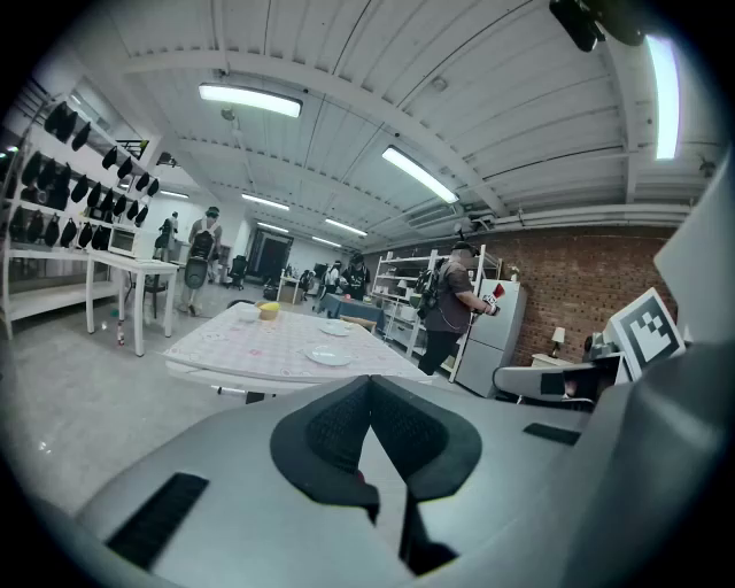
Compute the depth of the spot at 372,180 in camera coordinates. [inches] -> about 114.5 in
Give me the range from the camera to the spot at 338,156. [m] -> about 2.391 m
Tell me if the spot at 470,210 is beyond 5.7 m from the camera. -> no
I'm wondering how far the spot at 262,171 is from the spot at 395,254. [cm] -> about 421.7 cm
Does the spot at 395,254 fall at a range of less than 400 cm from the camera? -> no
